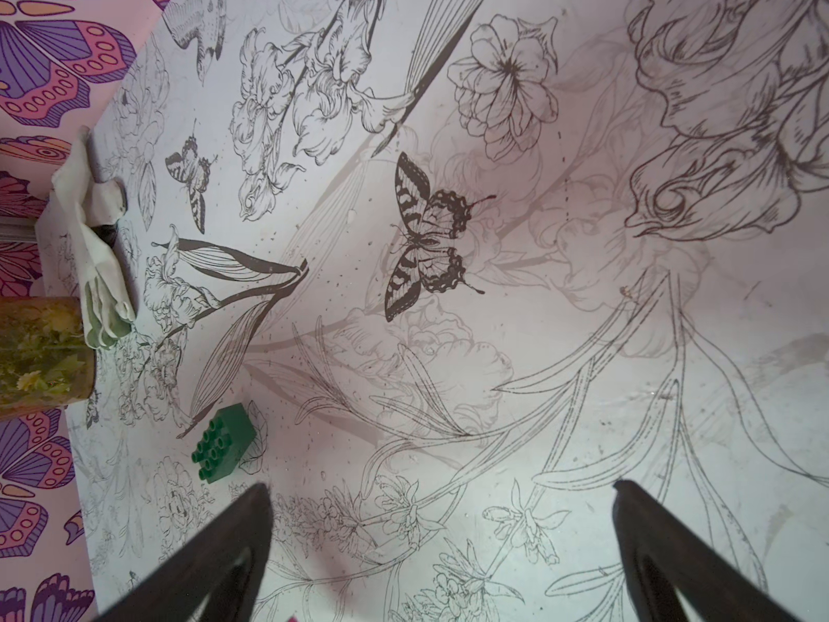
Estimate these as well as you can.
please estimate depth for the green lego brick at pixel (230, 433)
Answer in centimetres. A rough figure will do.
It's roughly 28 centimetres from the lens.

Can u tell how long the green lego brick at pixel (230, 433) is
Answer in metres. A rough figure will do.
Probably 0.07 metres.

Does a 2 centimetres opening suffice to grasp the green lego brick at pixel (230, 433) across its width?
no

